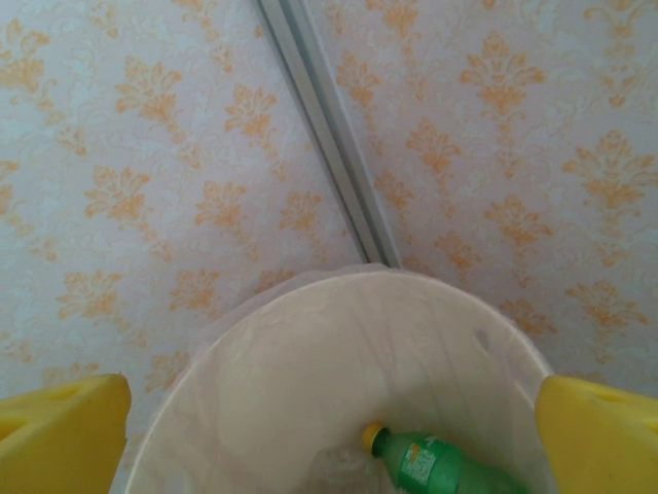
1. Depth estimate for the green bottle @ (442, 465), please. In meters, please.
about 0.353 meters
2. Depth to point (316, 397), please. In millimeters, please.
about 387 millimeters
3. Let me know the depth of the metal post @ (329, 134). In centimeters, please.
about 41.4 centimeters
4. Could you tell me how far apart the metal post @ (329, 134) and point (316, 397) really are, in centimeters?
about 26.3 centimeters
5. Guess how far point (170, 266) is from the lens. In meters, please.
about 0.395 meters
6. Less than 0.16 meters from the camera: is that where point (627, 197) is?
nope
